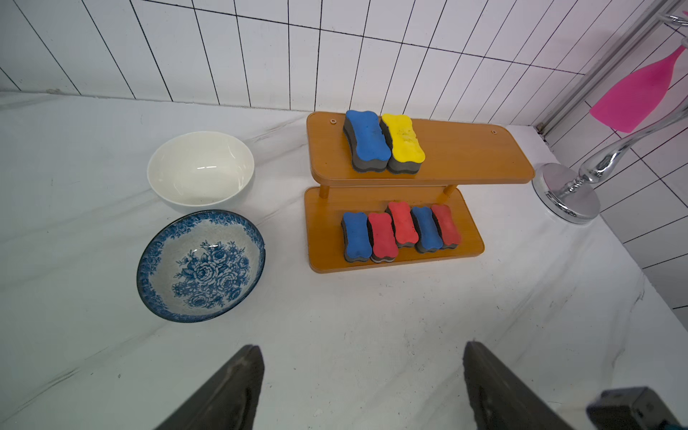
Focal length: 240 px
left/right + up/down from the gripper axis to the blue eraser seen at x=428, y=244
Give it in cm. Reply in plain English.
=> It's 10.9 centimetres right and 11.1 centimetres down in the gripper's frame.
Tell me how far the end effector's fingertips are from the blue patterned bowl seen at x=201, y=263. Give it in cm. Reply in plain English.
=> I estimate 27.5 centimetres.
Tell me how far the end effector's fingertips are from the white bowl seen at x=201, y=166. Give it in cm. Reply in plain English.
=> I estimate 35.4 centimetres.
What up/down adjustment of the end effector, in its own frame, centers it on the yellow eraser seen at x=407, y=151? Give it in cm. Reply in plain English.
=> You'd move 3.0 centimetres up.
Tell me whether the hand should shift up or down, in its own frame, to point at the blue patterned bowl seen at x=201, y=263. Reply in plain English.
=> It's down.
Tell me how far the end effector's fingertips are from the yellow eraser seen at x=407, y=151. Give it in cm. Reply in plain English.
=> I estimate 20.3 centimetres.
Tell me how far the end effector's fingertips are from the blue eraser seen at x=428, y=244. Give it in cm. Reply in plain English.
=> I estimate 28.8 centimetres.
